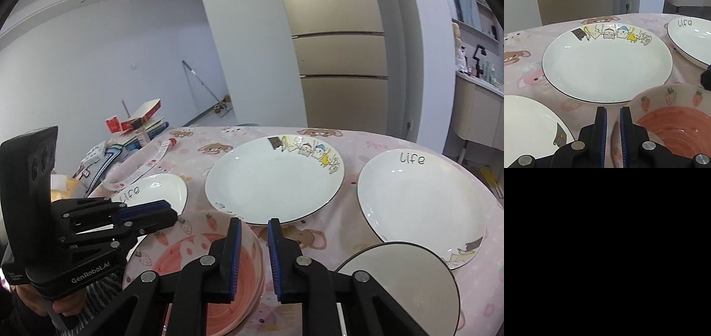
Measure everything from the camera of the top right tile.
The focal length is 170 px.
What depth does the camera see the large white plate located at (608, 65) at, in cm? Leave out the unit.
28.6
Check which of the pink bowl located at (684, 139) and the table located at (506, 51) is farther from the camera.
table
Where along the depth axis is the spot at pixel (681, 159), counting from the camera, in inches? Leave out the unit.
2.9
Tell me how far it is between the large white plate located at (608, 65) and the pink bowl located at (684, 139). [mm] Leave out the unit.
170
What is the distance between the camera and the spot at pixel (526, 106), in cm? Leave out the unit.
19.4
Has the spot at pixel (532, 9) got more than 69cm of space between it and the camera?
Yes.
